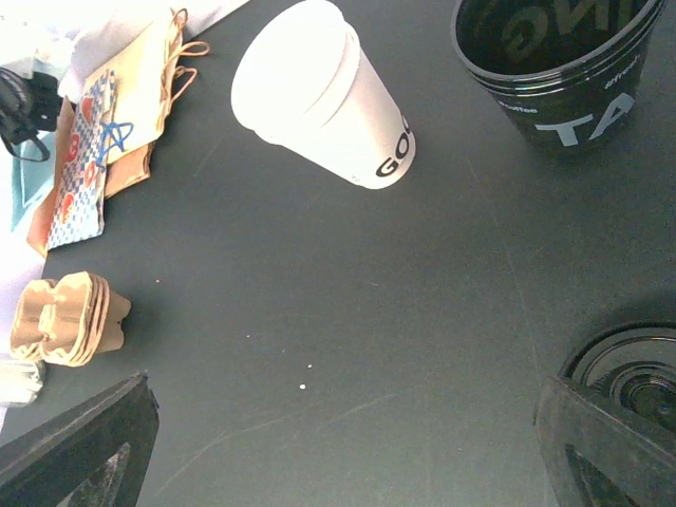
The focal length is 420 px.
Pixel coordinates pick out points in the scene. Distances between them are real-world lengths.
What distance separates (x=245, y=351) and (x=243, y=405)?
0.047 meters

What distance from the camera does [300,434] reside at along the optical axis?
1.058 ft

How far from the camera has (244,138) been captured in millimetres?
469

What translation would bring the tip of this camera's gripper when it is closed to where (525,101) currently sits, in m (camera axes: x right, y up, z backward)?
(0.092, 0.109, -0.107)

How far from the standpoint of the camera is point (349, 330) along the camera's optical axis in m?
0.322

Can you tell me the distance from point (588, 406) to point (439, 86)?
1.009 ft

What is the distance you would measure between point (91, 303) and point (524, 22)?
1.571 feet

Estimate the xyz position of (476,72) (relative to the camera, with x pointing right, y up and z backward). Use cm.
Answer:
(6.8, 8.7, -19.6)

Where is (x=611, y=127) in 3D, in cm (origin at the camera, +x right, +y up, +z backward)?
(15.6, 7.2, -23.0)

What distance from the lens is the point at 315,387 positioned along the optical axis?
0.326 m

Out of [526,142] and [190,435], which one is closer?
[526,142]

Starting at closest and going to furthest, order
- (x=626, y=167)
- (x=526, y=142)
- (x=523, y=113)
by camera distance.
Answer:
(x=523, y=113) < (x=626, y=167) < (x=526, y=142)

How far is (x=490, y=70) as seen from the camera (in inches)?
9.46

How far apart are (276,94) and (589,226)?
204mm

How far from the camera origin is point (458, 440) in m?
0.255

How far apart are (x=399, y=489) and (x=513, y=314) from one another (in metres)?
0.136

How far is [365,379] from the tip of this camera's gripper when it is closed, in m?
0.216

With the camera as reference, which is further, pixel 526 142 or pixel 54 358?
pixel 54 358

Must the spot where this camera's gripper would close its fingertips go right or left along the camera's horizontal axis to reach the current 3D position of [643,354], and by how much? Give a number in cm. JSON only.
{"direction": "right", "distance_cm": 13.5}

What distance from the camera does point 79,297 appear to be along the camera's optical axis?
500mm

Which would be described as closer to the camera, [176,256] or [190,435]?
[190,435]

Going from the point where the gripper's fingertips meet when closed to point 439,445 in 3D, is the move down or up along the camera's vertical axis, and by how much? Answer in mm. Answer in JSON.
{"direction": "down", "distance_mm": 87}

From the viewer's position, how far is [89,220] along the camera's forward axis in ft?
2.041

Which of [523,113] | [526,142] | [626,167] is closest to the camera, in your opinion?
[523,113]

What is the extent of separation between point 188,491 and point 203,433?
0.170ft

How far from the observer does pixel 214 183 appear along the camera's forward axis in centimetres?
48.0

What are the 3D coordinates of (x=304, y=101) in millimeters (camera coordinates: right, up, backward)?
(-17, 87, -235)
